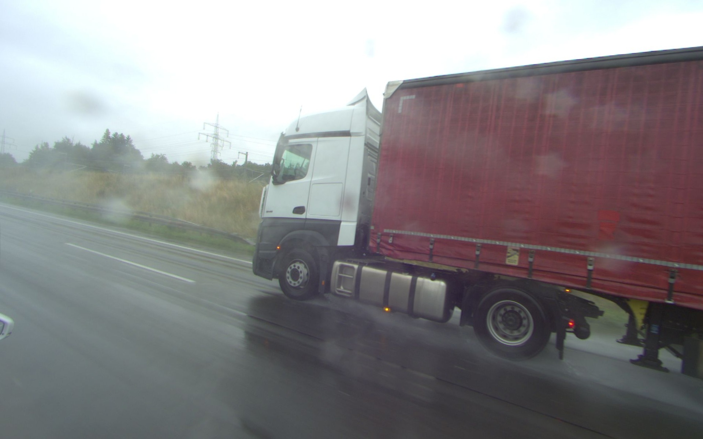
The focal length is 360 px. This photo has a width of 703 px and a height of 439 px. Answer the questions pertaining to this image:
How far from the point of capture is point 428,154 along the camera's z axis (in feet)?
18.7

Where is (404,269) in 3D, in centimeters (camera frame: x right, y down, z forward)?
(80, 60, 563)

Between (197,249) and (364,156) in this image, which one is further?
(197,249)

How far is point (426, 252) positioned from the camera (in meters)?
5.57

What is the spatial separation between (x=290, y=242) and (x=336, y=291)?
1.34 meters

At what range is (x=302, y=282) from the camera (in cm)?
688

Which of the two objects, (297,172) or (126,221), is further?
(126,221)

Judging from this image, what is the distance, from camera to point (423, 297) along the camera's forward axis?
18.2 feet

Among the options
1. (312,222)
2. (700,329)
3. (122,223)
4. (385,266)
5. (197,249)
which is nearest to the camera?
(700,329)

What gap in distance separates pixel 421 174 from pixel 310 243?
240 cm

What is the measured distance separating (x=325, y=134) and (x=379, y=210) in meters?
1.93

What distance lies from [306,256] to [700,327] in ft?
18.4

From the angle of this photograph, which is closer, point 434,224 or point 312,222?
point 434,224

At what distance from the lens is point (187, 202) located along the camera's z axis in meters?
28.4

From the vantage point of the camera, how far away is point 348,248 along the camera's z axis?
637cm

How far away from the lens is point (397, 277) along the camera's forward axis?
229 inches

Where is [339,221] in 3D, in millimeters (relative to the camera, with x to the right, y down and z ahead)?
(-243, -135, 6555)

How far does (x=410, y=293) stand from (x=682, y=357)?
14.1ft

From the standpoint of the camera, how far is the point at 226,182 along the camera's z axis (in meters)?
31.6

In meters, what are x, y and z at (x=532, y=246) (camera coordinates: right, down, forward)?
(2.42, 0.22, 4.87)

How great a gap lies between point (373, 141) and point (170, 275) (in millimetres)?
5149

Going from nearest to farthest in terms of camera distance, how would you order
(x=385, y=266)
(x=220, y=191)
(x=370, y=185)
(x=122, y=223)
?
(x=385, y=266), (x=370, y=185), (x=122, y=223), (x=220, y=191)

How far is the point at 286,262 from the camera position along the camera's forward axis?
6.99 m
